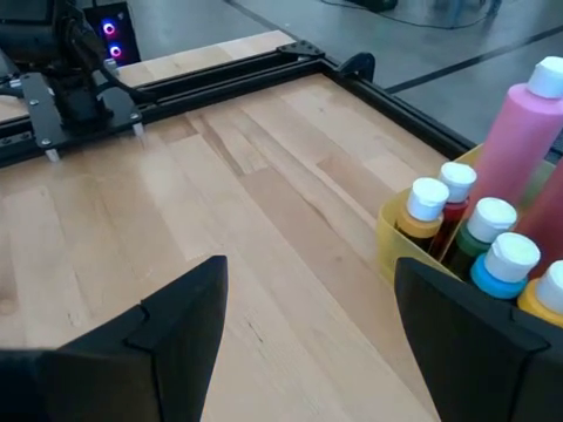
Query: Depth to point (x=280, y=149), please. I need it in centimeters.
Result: It's roughly 48.3 centimeters from the lens.
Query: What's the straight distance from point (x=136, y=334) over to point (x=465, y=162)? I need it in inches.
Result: The distance is about 14.7 inches.
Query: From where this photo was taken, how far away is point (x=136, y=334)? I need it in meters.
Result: I'd say 0.062 meters.
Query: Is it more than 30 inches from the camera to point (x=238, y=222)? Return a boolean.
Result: false
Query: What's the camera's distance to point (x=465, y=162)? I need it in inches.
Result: It's roughly 14.6 inches from the lens.
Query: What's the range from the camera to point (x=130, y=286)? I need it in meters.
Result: I'd say 0.341 meters.
